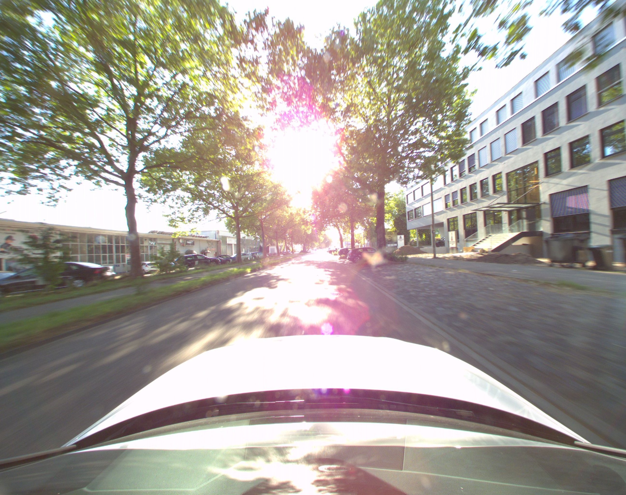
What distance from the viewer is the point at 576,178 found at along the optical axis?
16174 millimetres

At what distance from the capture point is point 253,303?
21.9 ft

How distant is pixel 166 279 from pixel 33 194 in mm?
7784

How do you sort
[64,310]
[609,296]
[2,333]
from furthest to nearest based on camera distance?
[64,310] > [609,296] > [2,333]

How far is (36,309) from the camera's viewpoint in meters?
6.86

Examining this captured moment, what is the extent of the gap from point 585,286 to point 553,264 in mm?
5955

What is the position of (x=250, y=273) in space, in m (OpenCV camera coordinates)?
(-4.76, 1.92, 16.58)

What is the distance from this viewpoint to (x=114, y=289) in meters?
10.1

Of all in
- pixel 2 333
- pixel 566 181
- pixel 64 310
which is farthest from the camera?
pixel 566 181

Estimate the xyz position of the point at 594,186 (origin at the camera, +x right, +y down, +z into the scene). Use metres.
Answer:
(17.93, -3.81, 15.13)

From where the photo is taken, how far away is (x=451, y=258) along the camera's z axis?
53.1ft

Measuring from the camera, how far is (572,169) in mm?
16392

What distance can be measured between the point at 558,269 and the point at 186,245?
47837mm

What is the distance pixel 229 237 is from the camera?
64766mm

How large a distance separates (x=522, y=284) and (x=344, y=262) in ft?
53.7

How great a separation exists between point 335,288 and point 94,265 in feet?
41.4

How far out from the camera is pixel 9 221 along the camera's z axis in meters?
18.2

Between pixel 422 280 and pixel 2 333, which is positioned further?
pixel 422 280

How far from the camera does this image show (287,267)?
63.7 feet

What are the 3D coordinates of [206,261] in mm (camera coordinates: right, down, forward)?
(-12239, 1652, 25898)

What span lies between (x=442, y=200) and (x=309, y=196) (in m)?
19.2

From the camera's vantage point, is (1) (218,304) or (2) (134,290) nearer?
(1) (218,304)
